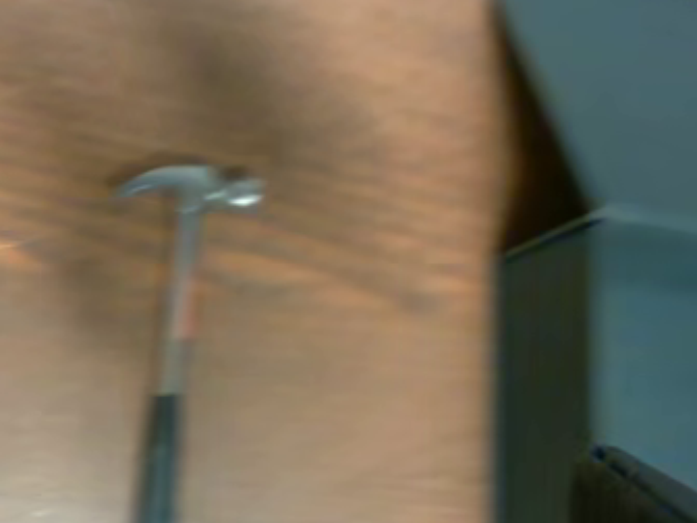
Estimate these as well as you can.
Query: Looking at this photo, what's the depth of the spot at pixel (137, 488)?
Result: 27.4 cm
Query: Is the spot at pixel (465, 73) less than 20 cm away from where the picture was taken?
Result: no
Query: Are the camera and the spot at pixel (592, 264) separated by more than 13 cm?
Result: yes
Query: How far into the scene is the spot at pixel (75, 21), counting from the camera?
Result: 30.9 cm
